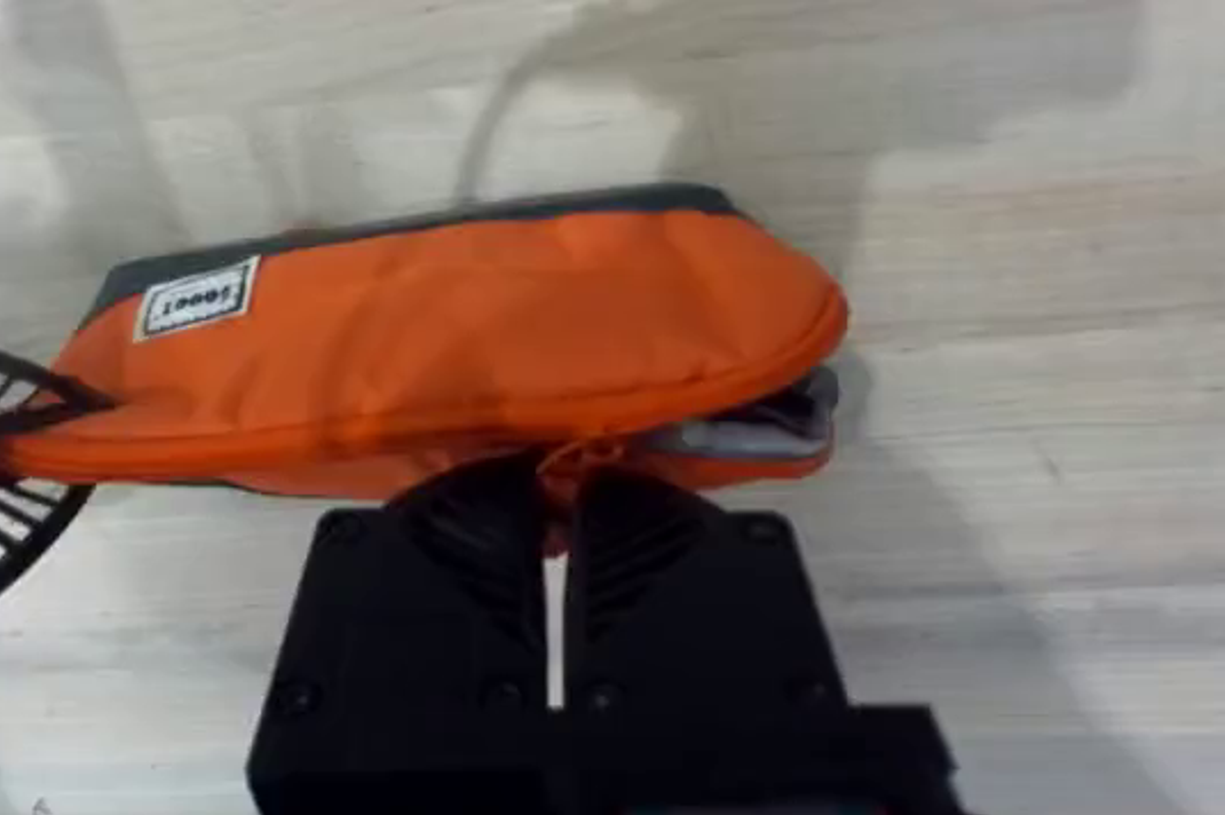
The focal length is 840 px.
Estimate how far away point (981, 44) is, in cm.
23.9
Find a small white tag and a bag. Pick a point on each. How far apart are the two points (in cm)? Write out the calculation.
Small white tag: at (202, 298), depth ≈ 23.1 cm
Bag: at (598, 328), depth ≈ 19.4 cm
Difference in the image plane ≈ 10.7 cm
Depth difference = 23.1 - 19.4 = 3.7 cm
Distance = sqrt(difference in the image plane^2 + depth difference^2) = sqrt(10.7^2 + 3.7^2) = 11.3 cm
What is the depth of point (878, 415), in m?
0.272
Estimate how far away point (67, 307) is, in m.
0.289
